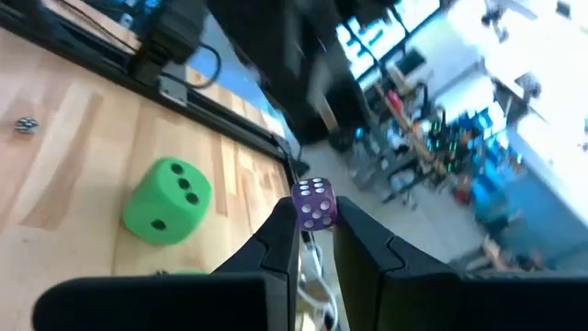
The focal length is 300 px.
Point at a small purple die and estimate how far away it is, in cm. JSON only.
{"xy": [315, 204], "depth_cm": 9.8}
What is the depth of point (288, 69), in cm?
13.7
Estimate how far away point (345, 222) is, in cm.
8.5
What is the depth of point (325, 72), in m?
0.18
